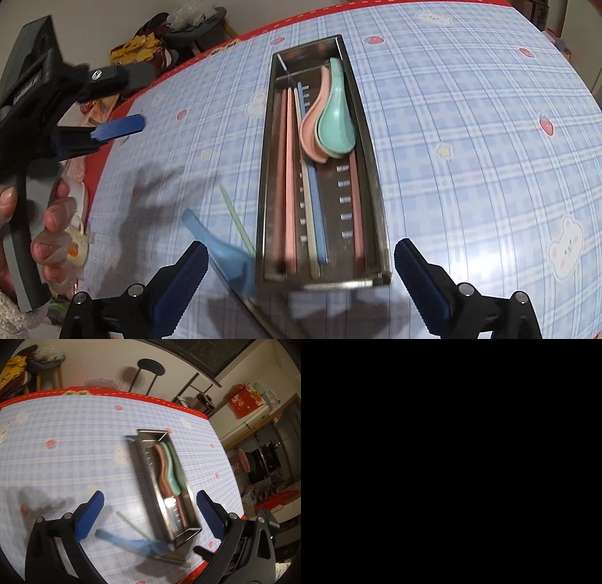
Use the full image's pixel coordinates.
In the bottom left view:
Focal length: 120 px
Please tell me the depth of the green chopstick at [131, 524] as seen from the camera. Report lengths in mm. ~210 millimetres
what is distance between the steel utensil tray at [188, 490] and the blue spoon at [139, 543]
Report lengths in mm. ~168 millimetres
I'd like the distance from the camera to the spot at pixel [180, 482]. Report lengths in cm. ~28.5 centimetres
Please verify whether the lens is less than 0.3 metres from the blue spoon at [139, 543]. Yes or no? Yes
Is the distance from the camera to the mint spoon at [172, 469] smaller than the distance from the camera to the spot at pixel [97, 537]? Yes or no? No
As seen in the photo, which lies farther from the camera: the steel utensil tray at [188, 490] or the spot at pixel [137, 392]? The spot at pixel [137, 392]
